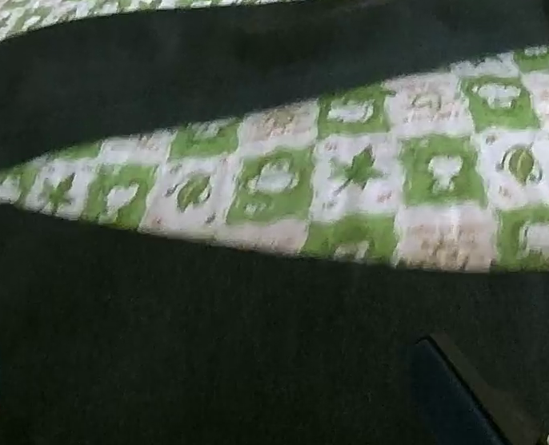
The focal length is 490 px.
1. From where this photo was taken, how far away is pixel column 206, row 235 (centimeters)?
That's 22.4 centimeters.
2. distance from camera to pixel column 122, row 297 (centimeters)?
Pixel column 122, row 297 sits about 18.8 centimeters away.
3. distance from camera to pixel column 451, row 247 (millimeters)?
192 millimeters or so.
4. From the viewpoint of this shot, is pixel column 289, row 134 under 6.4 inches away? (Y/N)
N
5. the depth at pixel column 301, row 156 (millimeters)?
I'd say 241 millimeters.
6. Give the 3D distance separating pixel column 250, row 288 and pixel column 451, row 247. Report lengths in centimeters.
About 8.3 centimeters, straight-line.
